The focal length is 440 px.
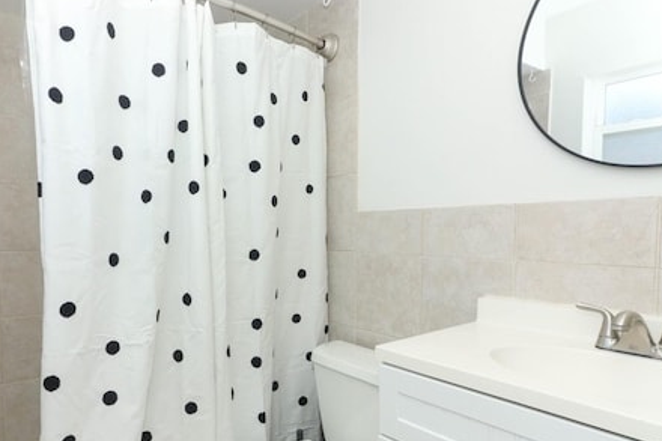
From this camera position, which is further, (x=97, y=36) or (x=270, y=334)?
(x=270, y=334)

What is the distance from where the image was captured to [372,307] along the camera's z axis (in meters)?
1.62

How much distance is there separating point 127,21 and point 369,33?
850 millimetres

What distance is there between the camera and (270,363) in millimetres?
1522

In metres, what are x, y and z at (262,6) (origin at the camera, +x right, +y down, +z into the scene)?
(-0.30, -0.88, 1.87)

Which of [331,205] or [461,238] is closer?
[461,238]

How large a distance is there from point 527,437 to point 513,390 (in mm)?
79

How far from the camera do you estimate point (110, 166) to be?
1.16 metres

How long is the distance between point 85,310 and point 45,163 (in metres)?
0.40

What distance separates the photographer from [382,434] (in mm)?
1006

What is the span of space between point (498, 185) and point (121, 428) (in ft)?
4.18

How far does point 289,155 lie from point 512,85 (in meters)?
0.75

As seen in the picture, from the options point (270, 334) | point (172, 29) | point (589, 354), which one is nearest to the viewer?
point (589, 354)

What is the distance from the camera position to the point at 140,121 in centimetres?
122

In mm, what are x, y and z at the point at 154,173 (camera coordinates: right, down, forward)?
(-513, -134, 1217)

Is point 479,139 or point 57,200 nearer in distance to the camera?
point 57,200

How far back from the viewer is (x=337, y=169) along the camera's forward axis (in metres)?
1.78

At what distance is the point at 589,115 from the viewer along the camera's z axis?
1.18 metres

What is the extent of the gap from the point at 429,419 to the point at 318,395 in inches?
28.4

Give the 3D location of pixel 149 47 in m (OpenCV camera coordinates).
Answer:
(-0.53, -0.50, 1.24)

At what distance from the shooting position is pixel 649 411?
0.69 meters

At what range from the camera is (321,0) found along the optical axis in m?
1.83

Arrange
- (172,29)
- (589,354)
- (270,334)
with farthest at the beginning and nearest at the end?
1. (270,334)
2. (172,29)
3. (589,354)
